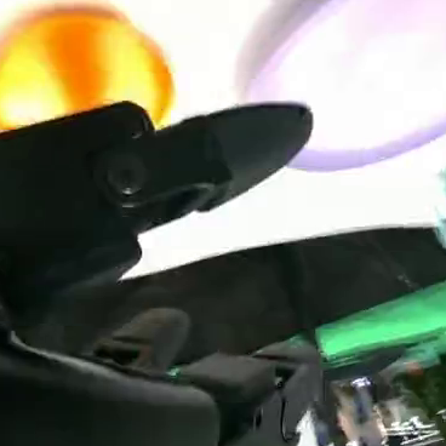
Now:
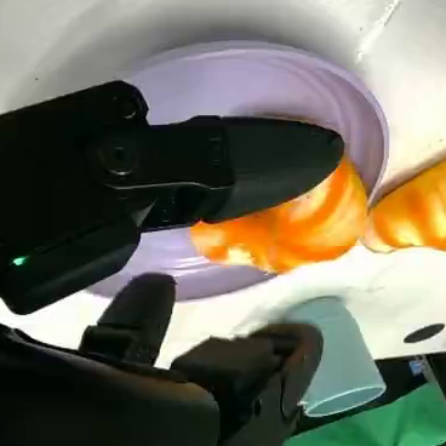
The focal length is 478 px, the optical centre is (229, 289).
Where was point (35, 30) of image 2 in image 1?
out of view
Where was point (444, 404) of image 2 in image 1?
out of view
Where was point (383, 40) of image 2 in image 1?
out of view
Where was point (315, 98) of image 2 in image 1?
out of view
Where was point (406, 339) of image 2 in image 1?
out of view
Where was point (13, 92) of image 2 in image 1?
[245, 17]
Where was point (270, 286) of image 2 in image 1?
[433, 143]
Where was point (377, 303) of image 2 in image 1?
out of view
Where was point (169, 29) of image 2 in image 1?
out of view
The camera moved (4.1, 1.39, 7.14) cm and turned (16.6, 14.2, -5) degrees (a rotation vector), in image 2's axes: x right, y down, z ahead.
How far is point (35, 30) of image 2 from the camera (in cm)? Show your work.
Match in image 1: out of view, so can't triangulate
Depth ≈ 17.1 cm
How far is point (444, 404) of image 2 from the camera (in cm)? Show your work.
Match in image 1: out of view, so can't triangulate
Depth ≈ 109.8 cm
